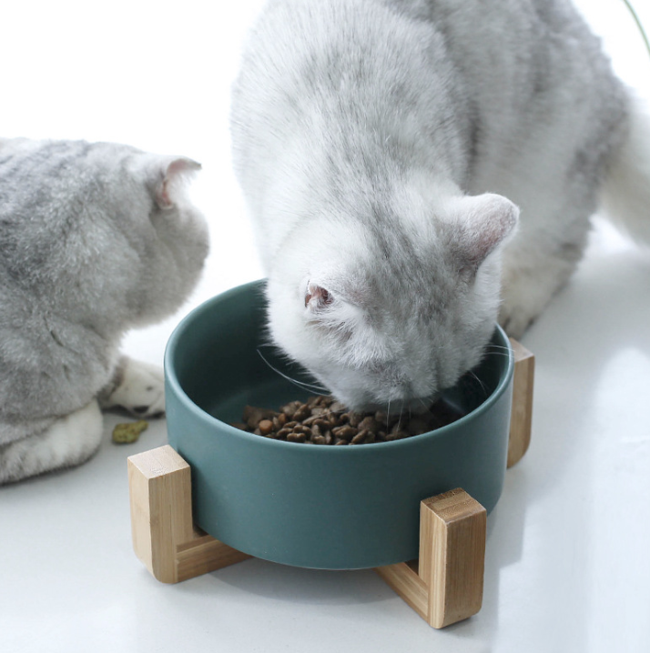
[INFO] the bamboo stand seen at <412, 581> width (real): 16 cm.
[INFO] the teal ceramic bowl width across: 15 cm.
